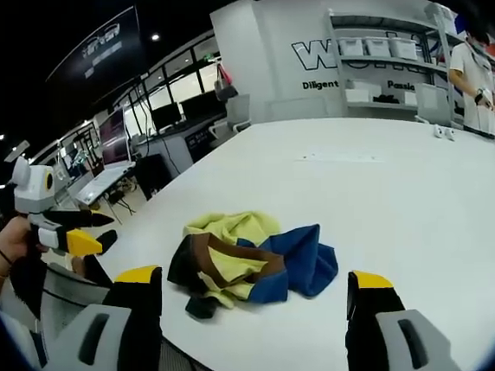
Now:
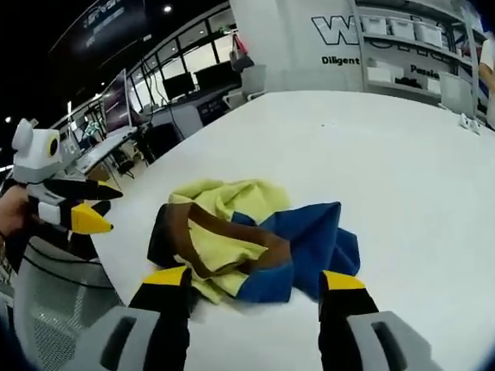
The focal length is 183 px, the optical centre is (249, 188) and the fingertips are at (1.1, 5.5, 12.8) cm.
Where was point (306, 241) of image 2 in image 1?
[295, 255]
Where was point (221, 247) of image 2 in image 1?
[232, 265]
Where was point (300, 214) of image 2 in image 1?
[289, 236]
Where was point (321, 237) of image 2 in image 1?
[306, 251]
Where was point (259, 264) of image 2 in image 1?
[261, 274]
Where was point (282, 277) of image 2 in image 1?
[280, 283]
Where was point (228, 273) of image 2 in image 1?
[239, 283]
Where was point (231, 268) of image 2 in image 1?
[241, 279]
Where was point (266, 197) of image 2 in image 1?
[261, 225]
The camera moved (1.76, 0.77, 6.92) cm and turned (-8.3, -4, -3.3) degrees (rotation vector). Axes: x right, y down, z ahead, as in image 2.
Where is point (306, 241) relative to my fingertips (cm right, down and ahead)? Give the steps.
Match in image 1: (295, 255)
Lens distortion: too large to triangulate
Depth by eye ≈ 18.7 cm
Right of the camera ≈ 6.2 cm
Down from the camera ≈ 5.8 cm
Offset = (right, down, depth) - fingertips = (6.2, 5.8, 18.7) - (1.1, 5.5, 12.8) = (5.1, 0.3, 5.9) cm
Would the fingertips close on that exact spot? no
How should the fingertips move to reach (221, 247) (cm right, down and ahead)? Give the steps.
Match in image 1: (232, 265)
Lens distortion: small
Corrected for the turn = (232, 265) rotated by (8.3, 4, 3.3) degrees = (242, 234)
Parallax in x = 242 - 221 = 21 px
Pixels from centre = 242 - 249 = -7 px
Depth = (focal length × move right - pixels from centre × move ahead) / parallax = (183 × 1.76 - (-7) × 6.92) / 21 = (322.08 - (-48.44)) / 21 = 370.52 / 21 = 17.6 cm
Right of the camera ≈ -2.9 cm
Down from the camera ≈ 5.9 cm
Offset = (right, down, depth) - fingertips = (-2.9, 5.9, 17.6) - (1.1, 5.5, 12.8) = (-4.0, 0.4, 4.8) cm
Would the fingertips close on that exact spot? no
